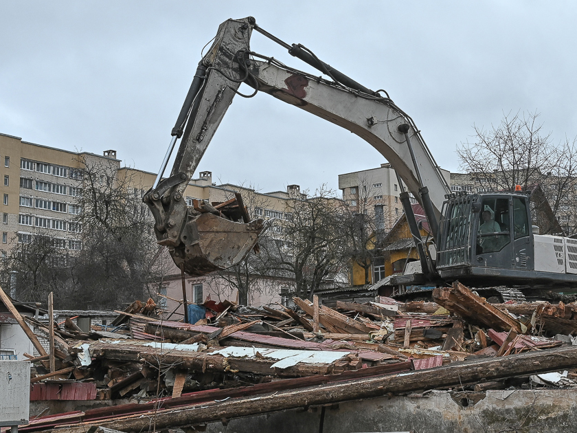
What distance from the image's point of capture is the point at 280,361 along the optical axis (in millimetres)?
9563

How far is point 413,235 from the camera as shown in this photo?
1550cm

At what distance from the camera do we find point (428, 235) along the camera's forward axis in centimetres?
1563

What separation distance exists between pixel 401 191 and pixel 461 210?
183cm

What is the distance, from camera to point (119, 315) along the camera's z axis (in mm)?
15429

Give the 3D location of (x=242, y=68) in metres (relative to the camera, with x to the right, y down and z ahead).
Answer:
(-0.75, -2.41, 13.00)

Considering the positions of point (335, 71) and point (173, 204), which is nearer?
point (173, 204)

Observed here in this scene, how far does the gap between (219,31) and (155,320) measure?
503cm

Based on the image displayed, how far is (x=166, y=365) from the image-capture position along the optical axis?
10198 millimetres

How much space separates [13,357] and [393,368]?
4414 mm

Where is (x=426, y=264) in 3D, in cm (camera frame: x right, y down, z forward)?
(269, 94, 1532)

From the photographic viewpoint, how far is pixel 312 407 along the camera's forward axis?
887cm

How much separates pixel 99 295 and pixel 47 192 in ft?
148

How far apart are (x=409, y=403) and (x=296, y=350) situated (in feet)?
7.89

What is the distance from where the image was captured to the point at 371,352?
10.1 metres

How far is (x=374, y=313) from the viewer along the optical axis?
13.3 metres

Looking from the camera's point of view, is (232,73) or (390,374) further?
(232,73)

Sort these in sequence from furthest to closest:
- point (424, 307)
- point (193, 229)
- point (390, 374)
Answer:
point (424, 307) > point (193, 229) > point (390, 374)

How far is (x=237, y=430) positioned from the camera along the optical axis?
363 inches

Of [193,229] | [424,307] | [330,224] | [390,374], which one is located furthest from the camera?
[330,224]

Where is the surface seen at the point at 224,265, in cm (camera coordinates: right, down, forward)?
(-90, 70, 1135)

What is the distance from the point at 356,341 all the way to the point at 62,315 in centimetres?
1251

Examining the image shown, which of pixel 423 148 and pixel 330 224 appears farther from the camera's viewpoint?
pixel 330 224
